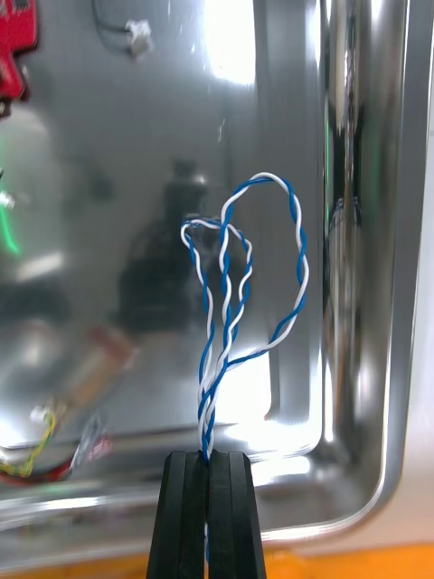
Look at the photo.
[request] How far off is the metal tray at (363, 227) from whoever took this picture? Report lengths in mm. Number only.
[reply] 153
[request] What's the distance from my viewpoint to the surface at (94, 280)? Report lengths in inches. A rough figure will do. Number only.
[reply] 6
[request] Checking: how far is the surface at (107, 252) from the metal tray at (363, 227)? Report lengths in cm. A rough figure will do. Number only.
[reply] 11
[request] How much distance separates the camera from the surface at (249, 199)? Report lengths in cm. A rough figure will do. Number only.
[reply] 16
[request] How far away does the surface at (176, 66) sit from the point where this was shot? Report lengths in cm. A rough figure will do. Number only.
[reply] 14
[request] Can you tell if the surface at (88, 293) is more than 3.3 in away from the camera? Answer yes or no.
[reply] Yes
